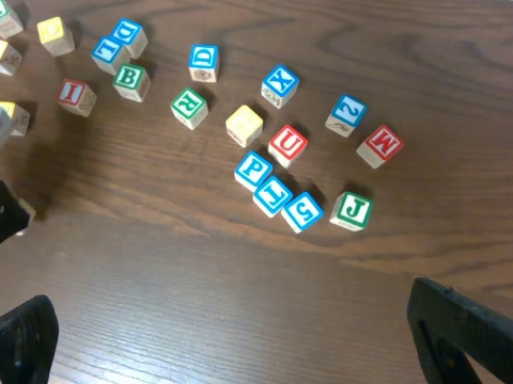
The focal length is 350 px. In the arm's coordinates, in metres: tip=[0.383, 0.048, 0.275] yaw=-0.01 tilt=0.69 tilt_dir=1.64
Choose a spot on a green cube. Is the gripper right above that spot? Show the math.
Green cube: at (350, 217)
Spot straight below the gripper: (240, 292)
Error right in the image: about 0.110 m
Error up in the image: about 0.074 m
Image right, in the arm's axes = (cos(yaw), sin(yaw)) = (cos(-0.01), sin(-0.01)) = (1.000, -0.010)
Image up, in the arm's axes = (-sin(yaw), cos(yaw)) = (0.010, 1.000)
Move = error right * image right + error up * image up = 0.110 * (1.000, -0.010) + 0.074 * (0.010, 1.000) = (0.111, 0.073) m
Goal = tip + move = (0.383, 0.048) + (0.111, 0.073) = (0.494, 0.121) m
Distance to move = sqrt(0.111^2 + 0.073^2) = 0.133 m
Lined up (within 0.02 m)? 0.133 >= 0.02, so no
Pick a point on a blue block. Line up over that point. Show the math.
Blue block: at (281, 80)
Spot straight below the gripper: (240, 292)
Error right in the image: about 0.048 m
Error up in the image: about 0.225 m
Image right, in the arm's axes = (cos(yaw), sin(yaw)) = (cos(-0.01), sin(-0.01)) = (1.000, -0.010)
Image up, in the arm's axes = (-sin(yaw), cos(yaw)) = (0.010, 1.000)
Move = error right * image right + error up * image up = 0.048 * (1.000, -0.010) + 0.225 * (0.010, 1.000) = (0.050, 0.225) m
Goal = tip + move = (0.383, 0.048) + (0.050, 0.225) = (0.433, 0.273) m
Distance to move = sqrt(0.050^2 + 0.225^2) = 0.230 m
Lined up before moving (within 0.02 m)? 0.230 >= 0.02, so no
